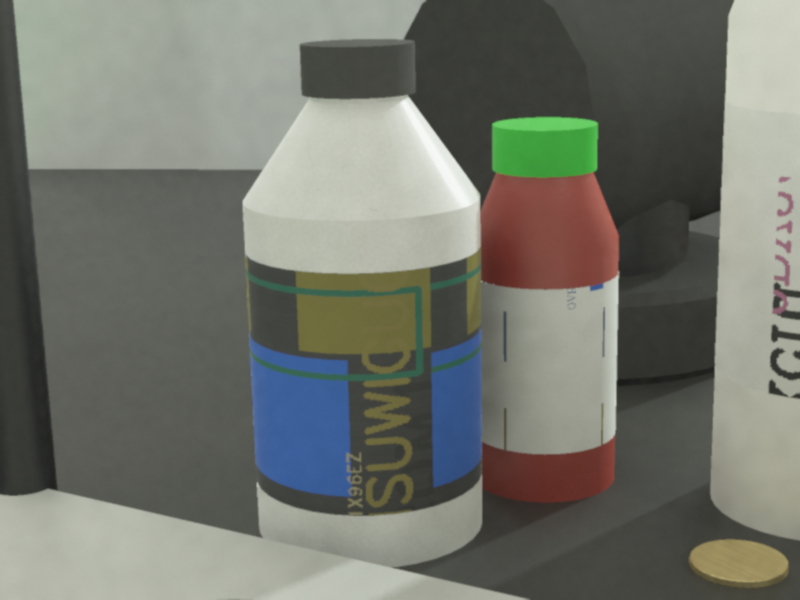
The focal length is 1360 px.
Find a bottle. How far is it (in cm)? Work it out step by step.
Pixel: (547, 315)
Endpoints: (549, 118), (549, 501)
Span in pixels = 501 - 118 = 383 px
Real span ≈ 11.1 cm
Distance = focal length × real span / span in pixels = 1360 × 11.1 / 383 = 39.4 cm
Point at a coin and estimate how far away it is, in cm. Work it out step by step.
Pixel: (739, 563)
Endpoints: (690, 564), (788, 564)
Span in pixels = 788 - 690 = 98 px
Real span ≈ 2.5 cm
Distance = focal length × real span / span in pixels = 1360 × 2.5 / 98 = 34.7 cm
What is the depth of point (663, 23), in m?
0.499
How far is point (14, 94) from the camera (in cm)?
35.8
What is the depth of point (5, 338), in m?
0.369
